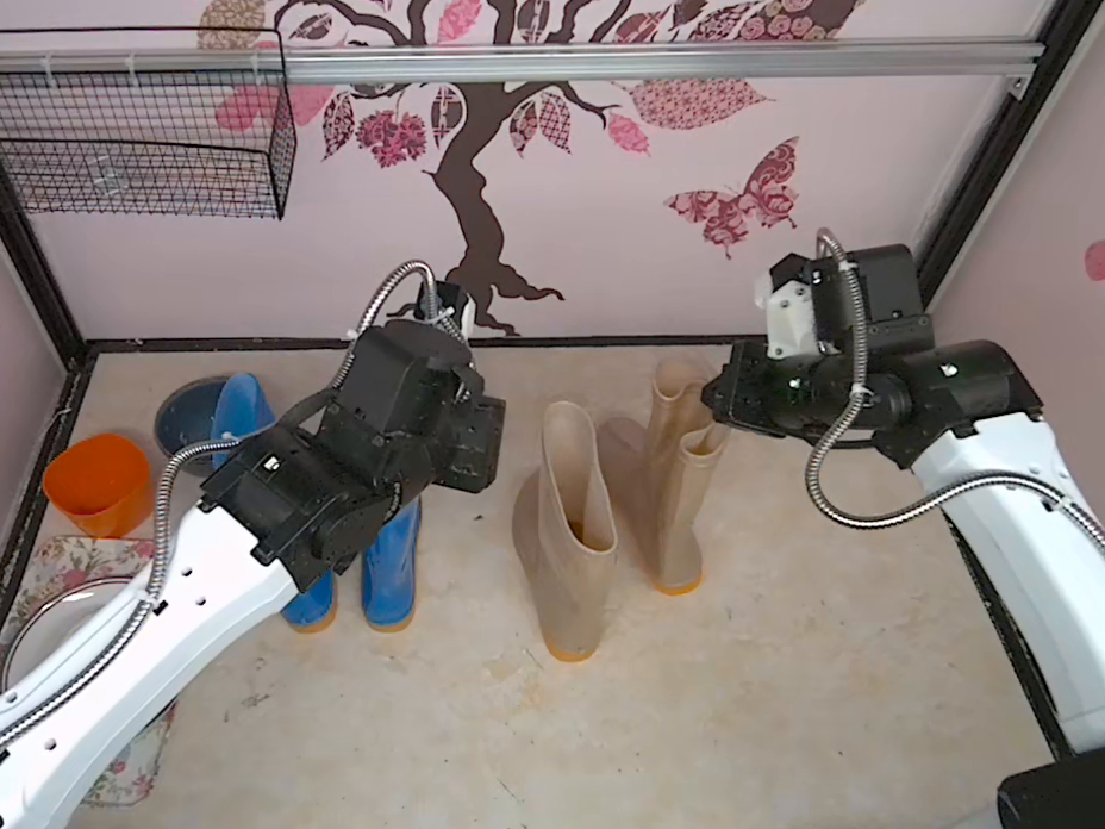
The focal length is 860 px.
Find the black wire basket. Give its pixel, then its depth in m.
(169, 145), 0.816 m
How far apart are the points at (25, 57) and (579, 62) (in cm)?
59.5
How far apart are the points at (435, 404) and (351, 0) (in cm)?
59.3
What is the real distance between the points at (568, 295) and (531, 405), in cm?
36.8
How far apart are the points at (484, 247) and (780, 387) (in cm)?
58.6
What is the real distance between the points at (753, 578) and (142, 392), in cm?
81.9
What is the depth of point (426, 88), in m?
0.993
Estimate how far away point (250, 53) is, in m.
0.931
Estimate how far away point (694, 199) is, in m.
1.126
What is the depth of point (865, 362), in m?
0.546
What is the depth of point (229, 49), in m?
0.940
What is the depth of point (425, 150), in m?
1.058
